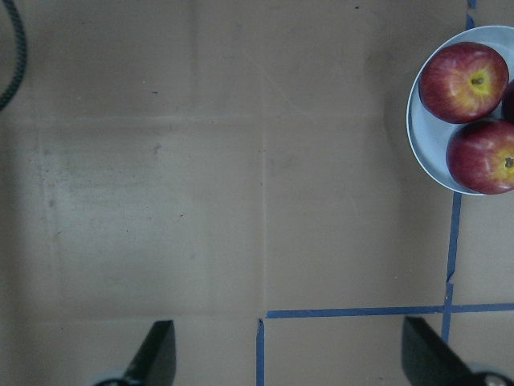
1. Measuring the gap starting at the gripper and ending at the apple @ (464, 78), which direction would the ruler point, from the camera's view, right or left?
right
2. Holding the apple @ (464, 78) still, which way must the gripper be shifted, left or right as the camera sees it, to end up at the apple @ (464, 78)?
right
